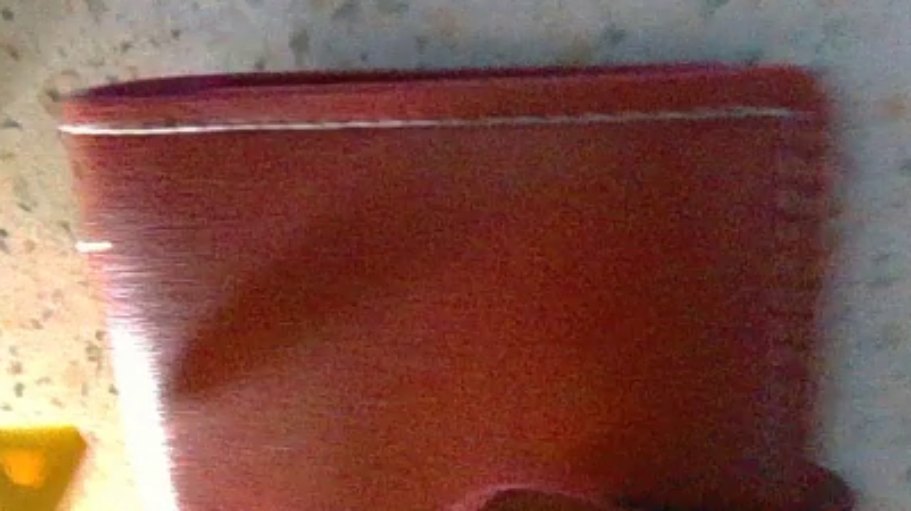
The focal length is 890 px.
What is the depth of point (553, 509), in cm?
9.2
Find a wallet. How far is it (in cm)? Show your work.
Location: (437, 316)
Endpoints: (136, 445), (816, 405)
Size in the image = sqrt((816 - 136)**2 + (445 - 405)**2) = 681 px
True size ~ 7.6 cm
Distance = focal length * true size / size in the image = 890 * 7.6 / 681 = 9.9 cm
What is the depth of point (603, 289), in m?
0.085
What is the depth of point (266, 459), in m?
0.102
